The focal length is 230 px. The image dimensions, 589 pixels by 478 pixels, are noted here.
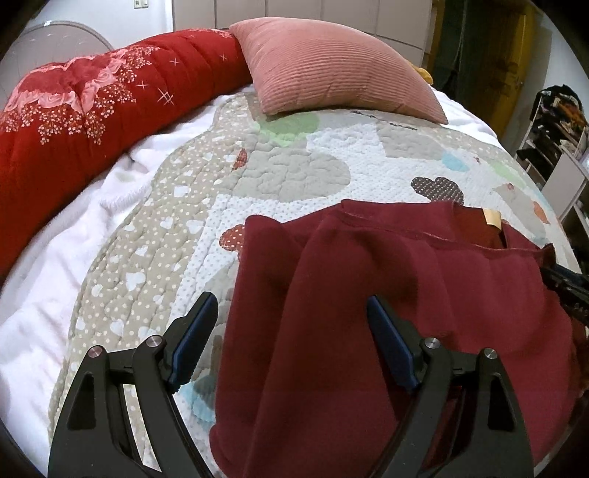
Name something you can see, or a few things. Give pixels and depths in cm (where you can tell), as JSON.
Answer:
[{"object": "red floral comforter", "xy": [80, 107]}, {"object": "pink ribbed pillow", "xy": [331, 69], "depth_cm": 25.1}, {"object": "dark red garment", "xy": [424, 293], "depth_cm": 10.6}, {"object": "patchwork heart quilt", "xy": [286, 161], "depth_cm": 23.4}]

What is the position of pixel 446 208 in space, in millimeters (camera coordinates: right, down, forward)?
(133, -28, 161)

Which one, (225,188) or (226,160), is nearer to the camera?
(225,188)

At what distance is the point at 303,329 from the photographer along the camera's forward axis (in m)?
0.098

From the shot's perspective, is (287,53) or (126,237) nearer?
(126,237)

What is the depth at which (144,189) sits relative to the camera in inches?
7.74

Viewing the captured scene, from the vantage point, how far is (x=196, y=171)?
214mm

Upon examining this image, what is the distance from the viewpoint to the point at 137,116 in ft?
0.751

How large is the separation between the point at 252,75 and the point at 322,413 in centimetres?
41.6

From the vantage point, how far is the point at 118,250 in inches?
5.88

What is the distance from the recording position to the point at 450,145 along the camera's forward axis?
305 millimetres

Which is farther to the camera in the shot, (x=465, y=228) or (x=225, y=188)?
(x=225, y=188)

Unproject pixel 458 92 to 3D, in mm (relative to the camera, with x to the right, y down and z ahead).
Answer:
(2105, -1861, 1794)

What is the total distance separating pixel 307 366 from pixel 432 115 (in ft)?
1.636

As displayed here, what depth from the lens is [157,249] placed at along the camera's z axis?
0.158m

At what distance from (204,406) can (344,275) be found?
0.109 m

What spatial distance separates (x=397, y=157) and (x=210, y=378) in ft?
0.983

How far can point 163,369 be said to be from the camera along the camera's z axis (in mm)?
61
